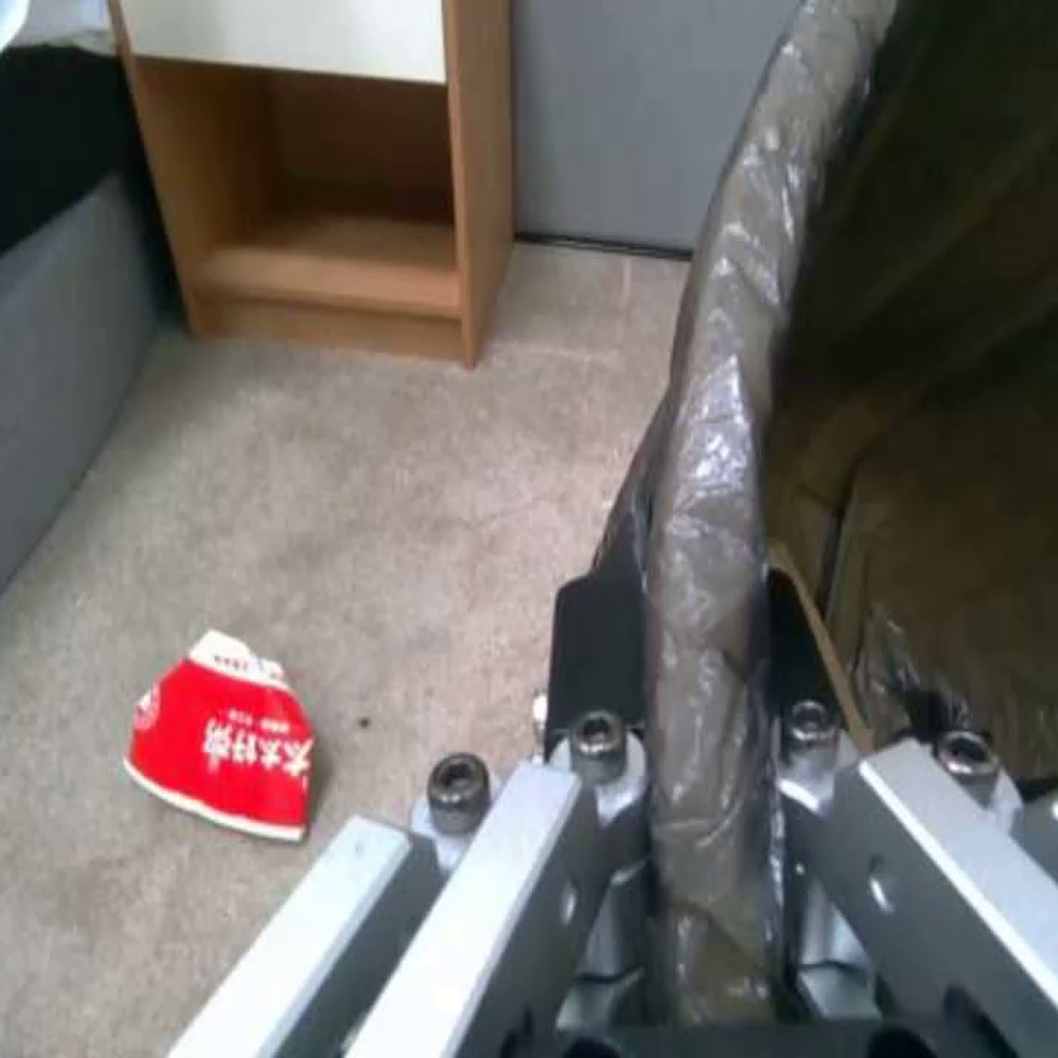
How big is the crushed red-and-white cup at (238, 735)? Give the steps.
Actual span ≈ 15.0 cm
Endpoints: (143, 697), (311, 764)
Span in the image = √((311 − 143)² + (764 − 697)²) = 181 px
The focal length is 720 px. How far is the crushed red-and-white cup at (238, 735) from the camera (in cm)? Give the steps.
Depth = focal length × actual span ÷ span in the image = 720 × 15.0 ÷ 181 = 59.7 cm
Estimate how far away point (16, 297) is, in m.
0.693
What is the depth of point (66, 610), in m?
0.698
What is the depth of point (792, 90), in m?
0.119
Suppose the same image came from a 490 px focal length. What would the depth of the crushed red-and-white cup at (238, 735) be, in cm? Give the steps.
Depth = focal length × actual span ÷ span in the image = 490 × 15.0 ÷ 181 = 40.6 cm
